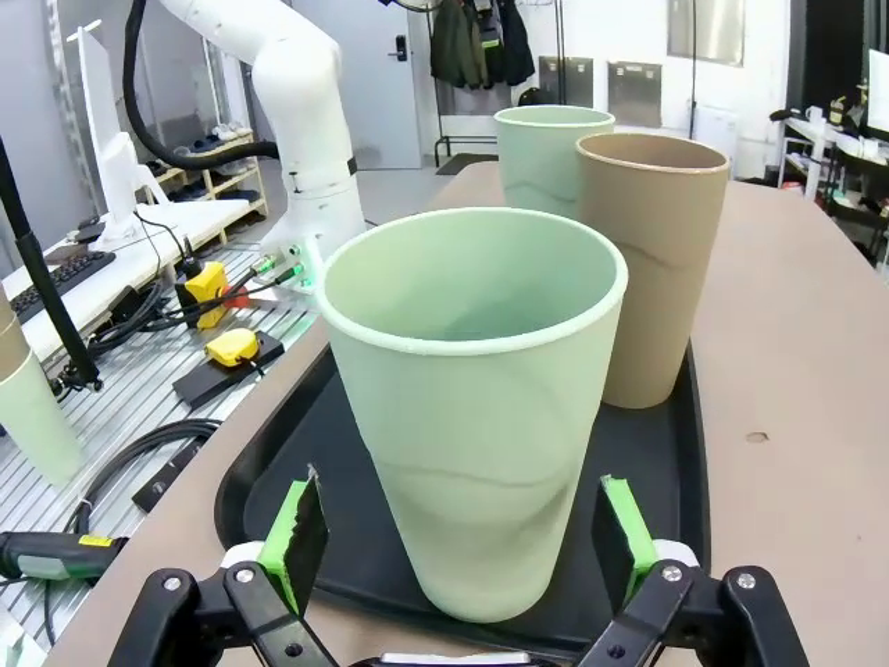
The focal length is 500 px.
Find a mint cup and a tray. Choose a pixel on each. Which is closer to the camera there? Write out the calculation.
Mint cup: at (470, 318), depth ≈ 19.1 cm
Tray: at (653, 448), depth ≈ 27.7 cm
Depths: 19.1 < 27.7
Answer: mint cup
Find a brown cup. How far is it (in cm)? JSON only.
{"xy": [653, 191], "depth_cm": 21.3}
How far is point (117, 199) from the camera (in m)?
0.699
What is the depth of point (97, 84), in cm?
66.0
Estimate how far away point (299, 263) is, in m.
0.730
